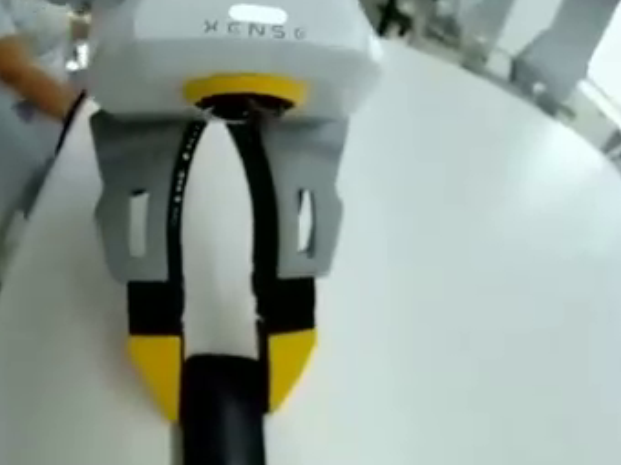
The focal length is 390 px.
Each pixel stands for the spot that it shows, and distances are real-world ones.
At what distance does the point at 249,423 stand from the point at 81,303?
0.112 meters

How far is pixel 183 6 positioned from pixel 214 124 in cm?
25.1

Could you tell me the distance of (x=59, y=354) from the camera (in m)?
0.156

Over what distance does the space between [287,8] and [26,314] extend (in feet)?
0.636

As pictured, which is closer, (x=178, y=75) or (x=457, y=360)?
(x=178, y=75)

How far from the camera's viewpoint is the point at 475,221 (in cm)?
33.6

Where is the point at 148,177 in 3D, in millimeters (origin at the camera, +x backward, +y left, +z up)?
(-131, 57, 22)

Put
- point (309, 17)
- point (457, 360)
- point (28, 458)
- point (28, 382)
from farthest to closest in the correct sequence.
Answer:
point (457, 360) > point (28, 382) > point (28, 458) > point (309, 17)

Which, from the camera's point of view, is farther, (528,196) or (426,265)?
(528,196)

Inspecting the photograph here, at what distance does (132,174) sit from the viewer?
5.08 inches

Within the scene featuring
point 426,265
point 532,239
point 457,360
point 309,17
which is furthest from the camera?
point 532,239

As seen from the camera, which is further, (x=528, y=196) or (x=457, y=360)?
(x=528, y=196)

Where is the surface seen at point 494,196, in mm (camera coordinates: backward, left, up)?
(-383, -197, 49)

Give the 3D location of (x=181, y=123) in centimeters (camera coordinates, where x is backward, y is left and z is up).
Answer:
(-13.0, 4.3, 4.1)

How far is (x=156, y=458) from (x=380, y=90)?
0.463 m

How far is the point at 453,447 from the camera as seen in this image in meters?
0.188

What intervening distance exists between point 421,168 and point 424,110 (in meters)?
0.152

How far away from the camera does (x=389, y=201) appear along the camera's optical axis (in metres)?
0.309

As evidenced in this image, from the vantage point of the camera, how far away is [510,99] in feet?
2.335

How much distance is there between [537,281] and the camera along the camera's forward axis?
318 millimetres

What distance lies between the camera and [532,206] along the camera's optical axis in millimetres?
408

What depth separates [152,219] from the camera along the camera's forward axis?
0.441ft
